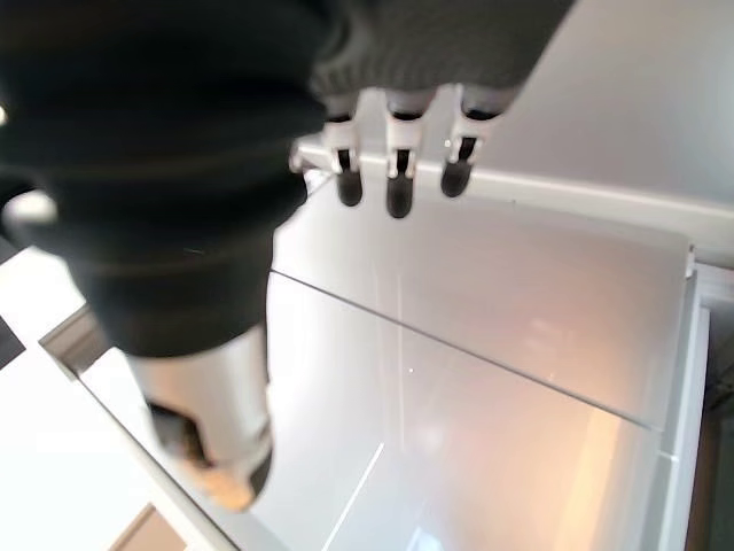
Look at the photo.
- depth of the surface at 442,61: 72 millimeters
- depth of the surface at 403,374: 577 millimeters
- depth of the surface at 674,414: 474 millimeters
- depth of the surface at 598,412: 489 millimeters
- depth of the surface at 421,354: 594 millimeters
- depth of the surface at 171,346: 66 millimeters
